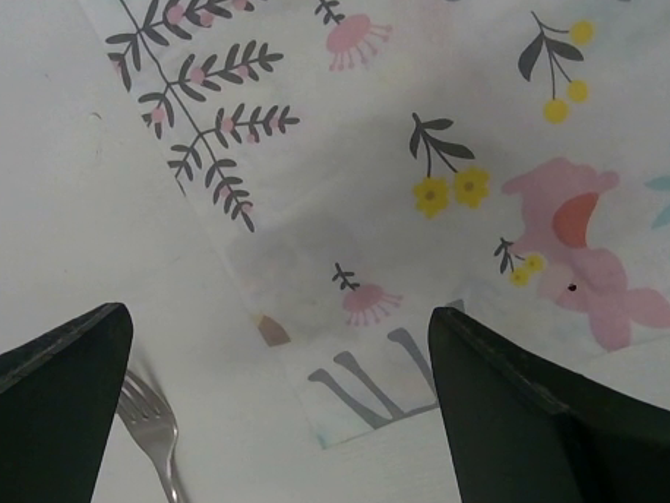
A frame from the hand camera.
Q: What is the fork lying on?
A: The fork is lying on the white surface.
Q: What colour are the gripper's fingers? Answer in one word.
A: Black
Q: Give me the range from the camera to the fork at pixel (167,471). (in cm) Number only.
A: 27.1
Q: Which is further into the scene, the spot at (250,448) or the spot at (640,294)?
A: spot at (250,448)
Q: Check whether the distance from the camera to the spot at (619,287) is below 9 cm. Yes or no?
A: No
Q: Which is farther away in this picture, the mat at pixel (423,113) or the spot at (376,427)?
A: spot at (376,427)
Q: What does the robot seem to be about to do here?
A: Possibly picking up a fork
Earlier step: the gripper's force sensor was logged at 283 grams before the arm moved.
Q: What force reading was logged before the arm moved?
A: The logged force reading was 283 grams.
